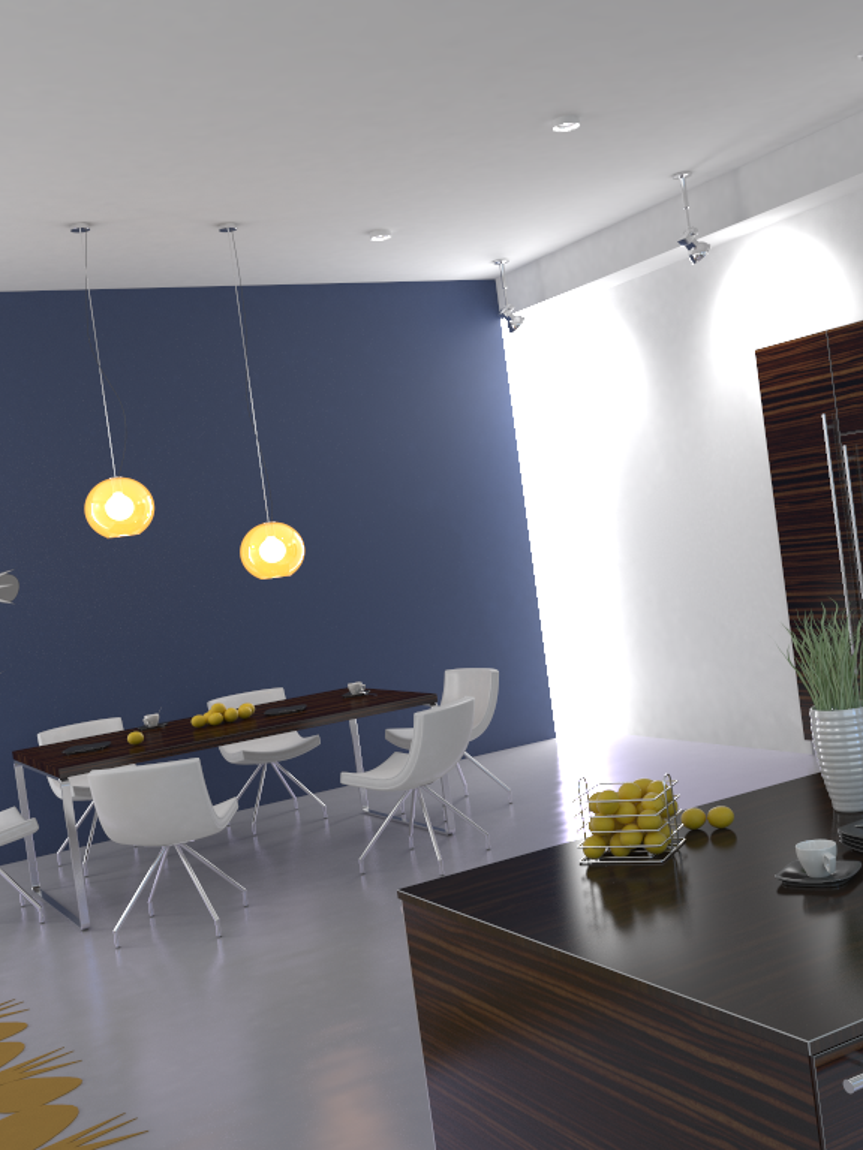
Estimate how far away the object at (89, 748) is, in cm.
683.4
